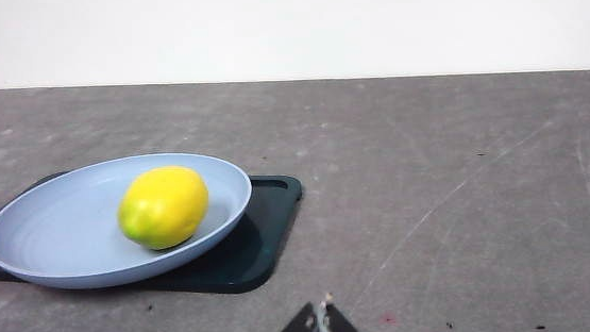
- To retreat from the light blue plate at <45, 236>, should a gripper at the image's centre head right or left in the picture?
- Right
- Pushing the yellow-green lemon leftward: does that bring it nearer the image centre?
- No
